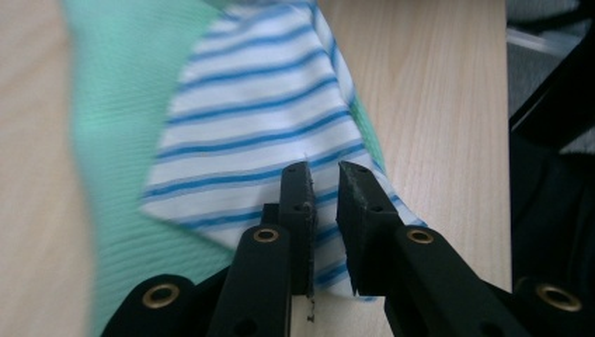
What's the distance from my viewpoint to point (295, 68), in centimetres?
16 cm
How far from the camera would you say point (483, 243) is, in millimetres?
142 mm
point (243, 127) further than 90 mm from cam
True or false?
true
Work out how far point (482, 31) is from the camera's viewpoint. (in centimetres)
19 cm
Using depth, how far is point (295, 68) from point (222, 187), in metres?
0.08 m
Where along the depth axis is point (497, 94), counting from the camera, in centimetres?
18 cm
